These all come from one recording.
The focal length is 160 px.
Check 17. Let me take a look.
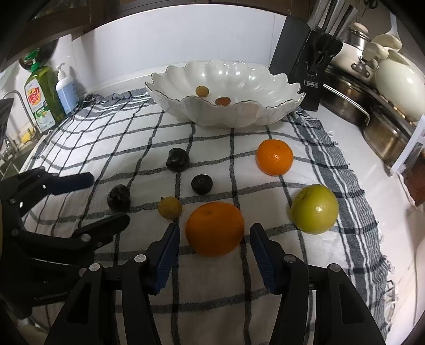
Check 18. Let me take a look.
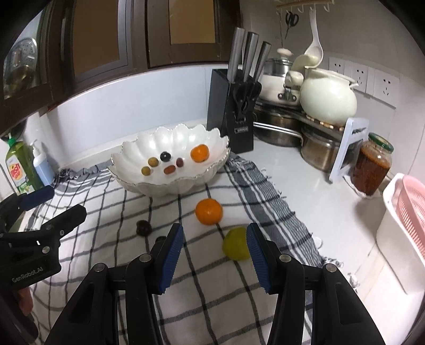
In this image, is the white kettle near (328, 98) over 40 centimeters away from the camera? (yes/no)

no

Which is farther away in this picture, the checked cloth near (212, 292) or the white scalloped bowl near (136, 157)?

white scalloped bowl

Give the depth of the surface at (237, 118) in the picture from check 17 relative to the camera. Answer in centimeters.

19.3

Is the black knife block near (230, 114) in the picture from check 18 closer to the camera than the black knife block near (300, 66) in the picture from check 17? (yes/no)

no

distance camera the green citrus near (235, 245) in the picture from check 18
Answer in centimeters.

19.7

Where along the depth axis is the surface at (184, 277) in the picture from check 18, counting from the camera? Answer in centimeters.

19.5

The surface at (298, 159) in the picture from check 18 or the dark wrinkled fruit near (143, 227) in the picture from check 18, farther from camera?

surface at (298, 159) in the picture from check 18

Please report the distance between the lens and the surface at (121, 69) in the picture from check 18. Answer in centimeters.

42.6

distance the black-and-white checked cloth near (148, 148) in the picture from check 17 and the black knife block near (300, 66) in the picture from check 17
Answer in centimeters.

33.7

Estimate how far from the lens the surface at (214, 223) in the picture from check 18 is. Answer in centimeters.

25.7

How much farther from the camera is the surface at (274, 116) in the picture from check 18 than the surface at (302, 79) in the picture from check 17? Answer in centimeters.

16.8

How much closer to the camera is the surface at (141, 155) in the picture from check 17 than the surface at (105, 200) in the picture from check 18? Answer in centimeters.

10.8

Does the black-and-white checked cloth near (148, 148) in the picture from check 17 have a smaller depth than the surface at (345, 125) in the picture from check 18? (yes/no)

yes

